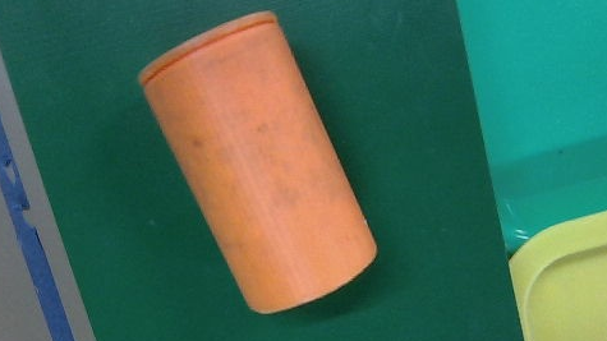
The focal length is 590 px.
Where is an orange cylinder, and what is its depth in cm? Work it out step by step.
Location: (258, 162)
Endpoints: (200, 34), (325, 296)
Apparent size = sqrt((325 - 200)^2 + (296 - 34)^2) = 290 px
Actual size: about 8.3 cm
Distance from the camera = focal length * actual size / apparent size = 590 * 8.3 / 290 = 16.9 cm
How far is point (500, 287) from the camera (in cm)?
21.3
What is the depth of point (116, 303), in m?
0.210
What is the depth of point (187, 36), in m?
0.196
